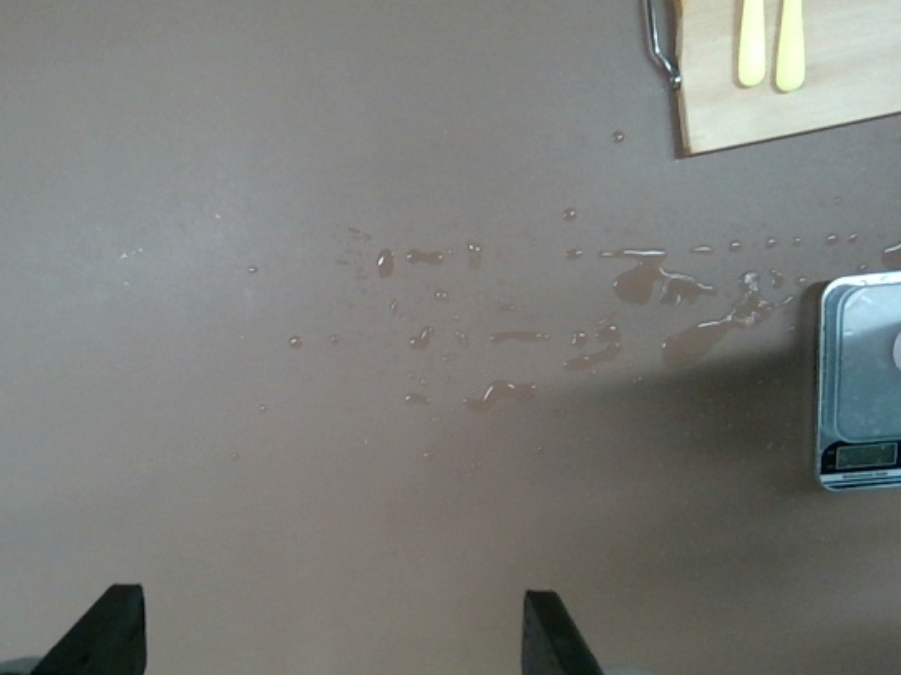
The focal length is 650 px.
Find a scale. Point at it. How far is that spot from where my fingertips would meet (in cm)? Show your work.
Where the fingertips would meet: pixel (334, 626), depth: about 16.4 cm
Scale: pixel (860, 393), depth: about 57.3 cm
Ahead = object depth - fingertip depth = 57.3 - 16.4 = 40.9 cm
Right of the fingertips: about 44.7 cm
Down from the fingertips: about -5.3 cm
Distance = sqrt(ahead^2 + right^2 + down^2) = sqrt(40.9^2 + 44.7^2 + (-5.3)^2) = 60.8 cm
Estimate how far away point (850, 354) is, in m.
0.57
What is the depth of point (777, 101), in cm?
54.9
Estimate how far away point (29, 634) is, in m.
0.70
